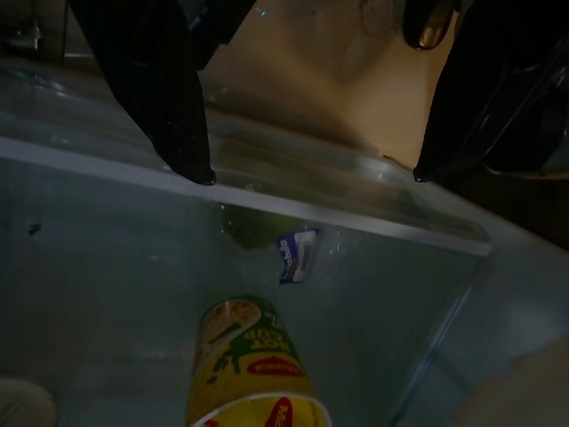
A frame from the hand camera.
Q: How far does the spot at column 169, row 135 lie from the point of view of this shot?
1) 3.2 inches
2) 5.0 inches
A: 1
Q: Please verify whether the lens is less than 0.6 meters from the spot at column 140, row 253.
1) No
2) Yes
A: 2
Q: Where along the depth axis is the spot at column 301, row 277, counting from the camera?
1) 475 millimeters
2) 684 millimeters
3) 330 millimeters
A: 3
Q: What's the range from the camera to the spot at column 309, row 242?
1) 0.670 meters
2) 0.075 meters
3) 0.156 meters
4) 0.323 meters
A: 4
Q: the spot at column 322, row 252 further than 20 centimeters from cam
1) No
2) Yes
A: 2
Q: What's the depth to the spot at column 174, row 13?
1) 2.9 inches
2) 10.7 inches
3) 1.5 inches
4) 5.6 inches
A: 1
